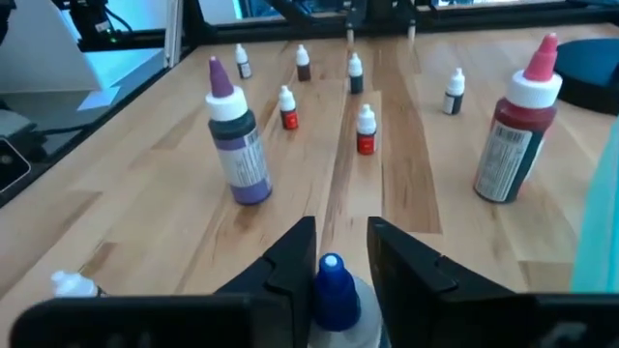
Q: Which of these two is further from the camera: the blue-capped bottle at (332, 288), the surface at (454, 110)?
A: The surface at (454, 110), by depth.
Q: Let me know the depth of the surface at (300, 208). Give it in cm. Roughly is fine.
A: That's 26 centimeters.
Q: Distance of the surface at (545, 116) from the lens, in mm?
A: About 193 millimeters.
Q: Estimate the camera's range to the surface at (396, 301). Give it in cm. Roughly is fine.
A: Maybe 8 centimeters.
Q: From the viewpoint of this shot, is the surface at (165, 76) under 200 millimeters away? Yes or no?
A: No.
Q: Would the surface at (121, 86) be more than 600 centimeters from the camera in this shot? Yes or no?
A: No.
